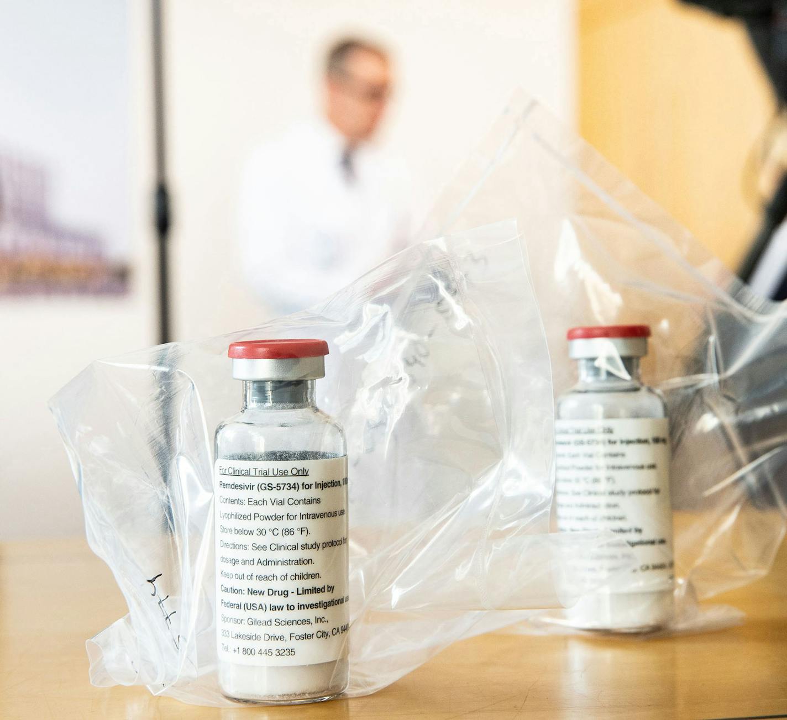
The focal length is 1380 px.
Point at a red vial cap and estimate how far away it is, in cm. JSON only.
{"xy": [278, 348], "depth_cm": 30.7}
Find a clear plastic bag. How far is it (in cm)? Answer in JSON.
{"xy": [405, 468], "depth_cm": 35.2}
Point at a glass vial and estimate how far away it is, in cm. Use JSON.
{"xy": [280, 531], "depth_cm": 30.5}
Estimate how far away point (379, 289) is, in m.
0.35
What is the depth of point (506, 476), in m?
0.33
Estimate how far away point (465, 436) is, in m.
0.34
